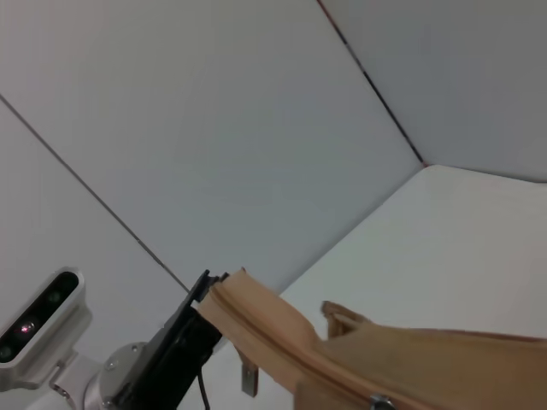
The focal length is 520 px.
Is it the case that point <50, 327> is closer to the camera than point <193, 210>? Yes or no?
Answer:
yes
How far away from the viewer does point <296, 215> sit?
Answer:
78.0 cm
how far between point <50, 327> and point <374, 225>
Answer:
48.2 cm
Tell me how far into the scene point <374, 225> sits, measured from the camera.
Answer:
75.8 cm
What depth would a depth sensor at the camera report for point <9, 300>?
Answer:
68.8 cm
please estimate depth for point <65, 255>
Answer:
69.7 cm
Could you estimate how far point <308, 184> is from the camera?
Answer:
77.5 cm
